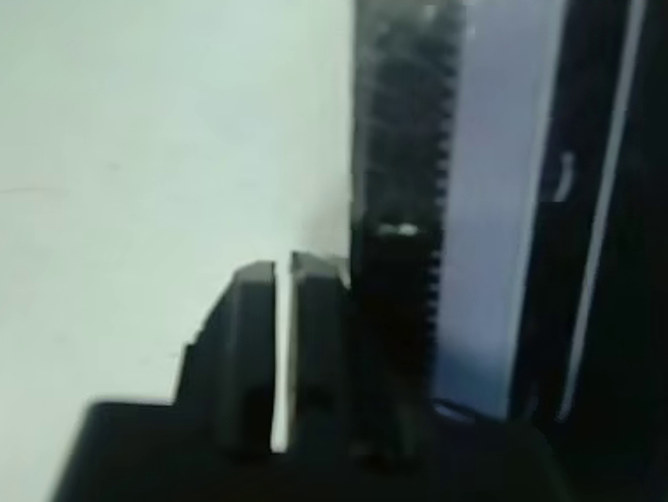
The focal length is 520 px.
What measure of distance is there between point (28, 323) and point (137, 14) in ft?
0.38

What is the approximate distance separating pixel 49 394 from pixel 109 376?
0.04 meters

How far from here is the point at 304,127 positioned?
131mm

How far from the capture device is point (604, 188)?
10.1 centimetres

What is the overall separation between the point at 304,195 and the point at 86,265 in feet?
0.27

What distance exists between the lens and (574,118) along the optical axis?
9.8 centimetres

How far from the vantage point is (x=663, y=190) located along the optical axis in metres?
0.10

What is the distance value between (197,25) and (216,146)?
2.9cm

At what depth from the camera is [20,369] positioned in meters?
0.19

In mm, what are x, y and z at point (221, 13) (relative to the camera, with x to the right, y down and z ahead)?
(-27, -57, 131)

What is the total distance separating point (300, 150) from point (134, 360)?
94 millimetres

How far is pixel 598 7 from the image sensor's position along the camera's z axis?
0.09m

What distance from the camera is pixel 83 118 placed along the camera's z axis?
15.2cm

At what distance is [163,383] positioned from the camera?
168 millimetres

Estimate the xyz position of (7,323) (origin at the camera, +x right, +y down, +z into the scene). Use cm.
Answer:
(-12.6, 2.7, 18.7)

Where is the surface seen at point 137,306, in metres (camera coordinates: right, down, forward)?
(-0.064, 0.018, 0.163)

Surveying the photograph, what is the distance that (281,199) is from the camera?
13.7cm
